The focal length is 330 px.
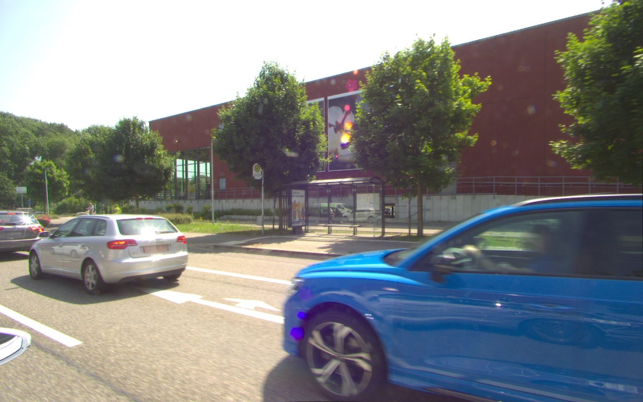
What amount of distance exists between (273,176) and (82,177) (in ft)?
68.2

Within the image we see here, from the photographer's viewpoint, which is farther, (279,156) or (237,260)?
(279,156)

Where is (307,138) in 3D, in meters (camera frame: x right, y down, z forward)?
(-0.68, -3.17, 15.90)

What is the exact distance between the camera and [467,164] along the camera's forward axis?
23168 mm

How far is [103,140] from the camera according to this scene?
82.1 ft

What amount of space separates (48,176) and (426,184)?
151 ft

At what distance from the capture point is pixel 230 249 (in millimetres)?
12541

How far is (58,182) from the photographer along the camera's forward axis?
46.6 meters

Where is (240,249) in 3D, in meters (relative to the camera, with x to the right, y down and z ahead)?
(-3.04, 1.52, 12.27)

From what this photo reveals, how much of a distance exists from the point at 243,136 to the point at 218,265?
8305 mm

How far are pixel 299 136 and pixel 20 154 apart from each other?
293 ft

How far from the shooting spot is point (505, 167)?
21.9 m

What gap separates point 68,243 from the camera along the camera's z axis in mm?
6416

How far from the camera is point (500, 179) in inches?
869

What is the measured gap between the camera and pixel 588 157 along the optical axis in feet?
33.1

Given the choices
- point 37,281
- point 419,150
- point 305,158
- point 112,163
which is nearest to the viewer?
point 37,281

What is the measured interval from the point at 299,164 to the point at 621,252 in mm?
14928

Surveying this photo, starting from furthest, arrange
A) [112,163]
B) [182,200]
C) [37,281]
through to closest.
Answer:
[182,200] > [112,163] > [37,281]

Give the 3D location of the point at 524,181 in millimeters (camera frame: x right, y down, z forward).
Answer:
(13193, -1635, 21349)

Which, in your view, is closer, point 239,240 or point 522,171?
point 239,240

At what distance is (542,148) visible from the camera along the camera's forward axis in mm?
20798

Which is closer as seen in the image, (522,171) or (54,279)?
(54,279)

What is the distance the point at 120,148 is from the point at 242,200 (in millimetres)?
11511
